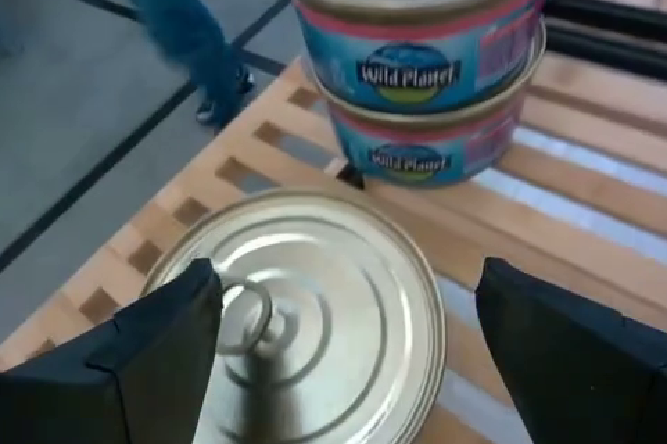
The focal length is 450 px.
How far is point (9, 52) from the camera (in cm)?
229.9
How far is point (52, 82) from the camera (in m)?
2.068
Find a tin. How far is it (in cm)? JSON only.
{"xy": [420, 27], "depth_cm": 12.0}
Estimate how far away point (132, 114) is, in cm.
181.2
